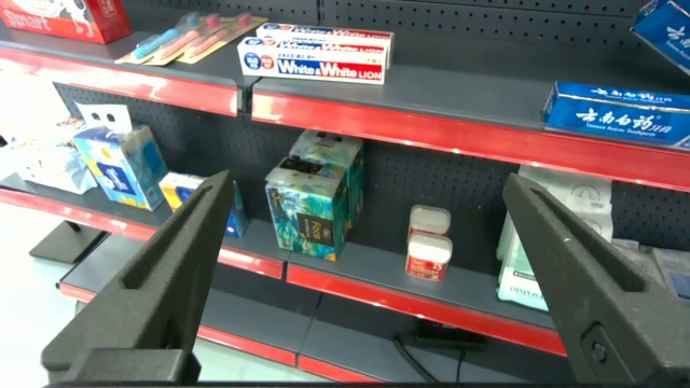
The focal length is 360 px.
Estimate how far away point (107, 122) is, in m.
0.749
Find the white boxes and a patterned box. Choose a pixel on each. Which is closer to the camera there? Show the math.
White boxes: pixel (314, 54), depth ~ 47.7 cm
Patterned box: pixel (314, 194), depth ~ 62.0 cm
Compare the depths: 47.7 < 62.0
Answer: white boxes
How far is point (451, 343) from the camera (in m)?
0.932
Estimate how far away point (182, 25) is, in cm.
62.7
